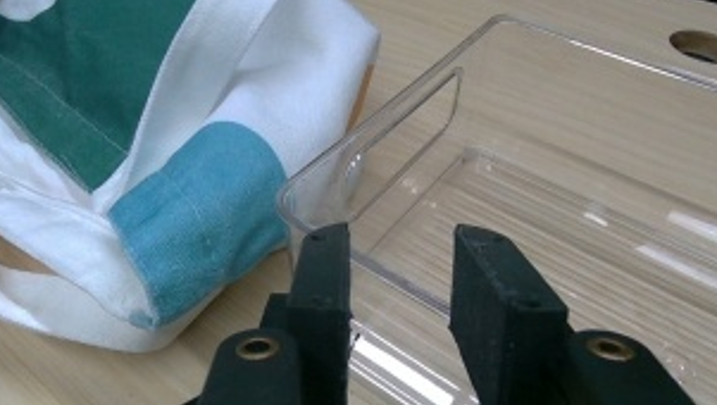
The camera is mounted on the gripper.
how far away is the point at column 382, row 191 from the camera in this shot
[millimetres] I'd say 266 mm.
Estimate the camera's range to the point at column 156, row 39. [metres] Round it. Around 0.24 m.
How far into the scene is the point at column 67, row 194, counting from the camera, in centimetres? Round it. Somewhere near 23 cm.
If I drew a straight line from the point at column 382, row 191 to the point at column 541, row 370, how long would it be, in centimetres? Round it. Estimated: 19 cm.
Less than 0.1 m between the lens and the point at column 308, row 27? No.
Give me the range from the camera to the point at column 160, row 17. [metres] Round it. That's 0.25 m.
